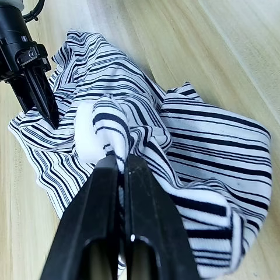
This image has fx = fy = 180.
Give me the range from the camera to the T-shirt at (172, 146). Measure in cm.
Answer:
16.6
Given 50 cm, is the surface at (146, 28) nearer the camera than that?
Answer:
yes
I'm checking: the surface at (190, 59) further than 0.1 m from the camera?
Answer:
yes
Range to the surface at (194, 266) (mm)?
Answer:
46
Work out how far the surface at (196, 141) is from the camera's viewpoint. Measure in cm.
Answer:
16.3
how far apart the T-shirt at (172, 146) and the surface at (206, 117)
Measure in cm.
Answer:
3.9
